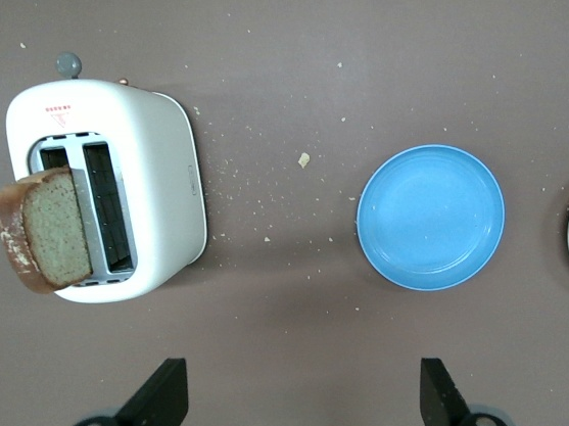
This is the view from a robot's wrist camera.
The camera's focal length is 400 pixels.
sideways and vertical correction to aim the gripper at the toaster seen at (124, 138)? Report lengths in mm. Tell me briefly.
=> Just 186 mm to the left and 118 mm up.
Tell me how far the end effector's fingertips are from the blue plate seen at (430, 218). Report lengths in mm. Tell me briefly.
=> 417 mm in a straight line.
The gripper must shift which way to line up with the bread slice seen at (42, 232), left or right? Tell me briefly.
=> Left for the bread slice seen at (42, 232).
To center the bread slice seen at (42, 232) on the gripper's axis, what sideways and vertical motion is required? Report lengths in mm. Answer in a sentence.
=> The in-plane displacement from the gripper axis to the bread slice seen at (42, 232) amounts to 236 mm to the left and 34 mm up.
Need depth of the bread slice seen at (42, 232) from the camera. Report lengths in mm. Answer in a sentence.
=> The depth is 336 mm.
